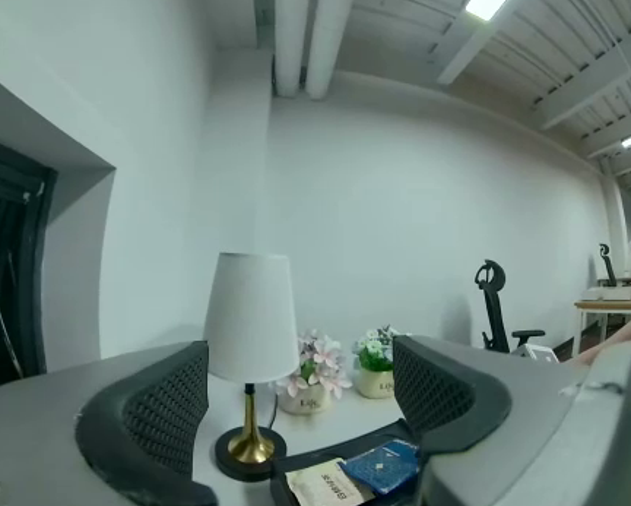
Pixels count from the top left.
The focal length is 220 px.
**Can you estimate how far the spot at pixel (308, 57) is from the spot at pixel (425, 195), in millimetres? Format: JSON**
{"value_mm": 1273}

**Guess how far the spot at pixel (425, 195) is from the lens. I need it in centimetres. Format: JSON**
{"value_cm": 149.3}

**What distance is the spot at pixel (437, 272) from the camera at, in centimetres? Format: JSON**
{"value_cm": 149.3}

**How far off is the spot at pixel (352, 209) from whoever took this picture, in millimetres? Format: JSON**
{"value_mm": 1407}

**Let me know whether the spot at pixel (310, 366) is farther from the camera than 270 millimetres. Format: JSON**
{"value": true}

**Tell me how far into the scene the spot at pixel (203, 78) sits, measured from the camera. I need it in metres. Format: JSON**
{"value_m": 0.934}

